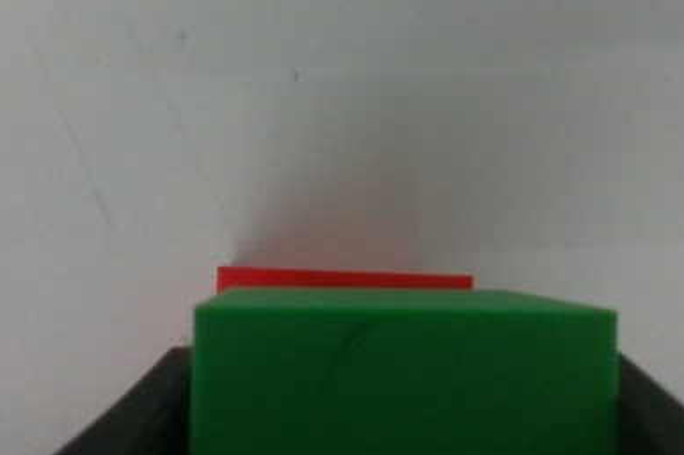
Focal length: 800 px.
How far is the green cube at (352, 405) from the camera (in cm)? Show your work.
True span ≈ 5.2 cm
Edge pixels: (192, 405), (613, 405)
Span in pixels = 613 − 192 = 421 px
Distance = focal length × true span / span in pixels = 800 × 5.2 / 421 = 9.9 cm
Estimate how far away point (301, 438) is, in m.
0.10
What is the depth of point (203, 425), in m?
0.10
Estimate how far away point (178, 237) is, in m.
0.20
